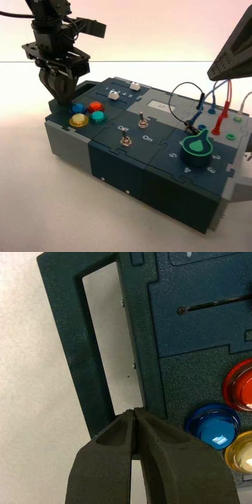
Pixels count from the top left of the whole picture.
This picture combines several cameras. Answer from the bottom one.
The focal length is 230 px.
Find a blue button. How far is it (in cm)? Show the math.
Position in the image: (214, 426)
Edge pixels: (194, 411), (236, 436)
Apparent size = √((236 - 194)² + (436 - 411)²) = 49 px
Actual size ≈ 2.7 cm
Distance from the camera = focal length · actual size / apparent size = 230 · 2.7 / 49 = 12.7 cm
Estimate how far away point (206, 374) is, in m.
0.120
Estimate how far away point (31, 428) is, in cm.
23.4
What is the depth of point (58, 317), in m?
0.110
